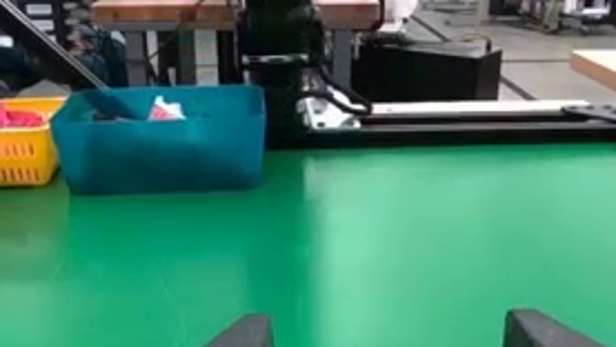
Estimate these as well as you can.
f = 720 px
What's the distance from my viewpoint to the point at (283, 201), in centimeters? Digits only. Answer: 65.3
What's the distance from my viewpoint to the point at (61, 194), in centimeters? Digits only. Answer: 66.8
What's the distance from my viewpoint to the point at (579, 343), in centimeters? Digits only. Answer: 8.9
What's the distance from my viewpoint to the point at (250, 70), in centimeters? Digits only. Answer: 74.3
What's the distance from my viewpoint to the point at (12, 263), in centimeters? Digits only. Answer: 53.8
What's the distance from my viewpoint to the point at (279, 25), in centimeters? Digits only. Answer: 71.5
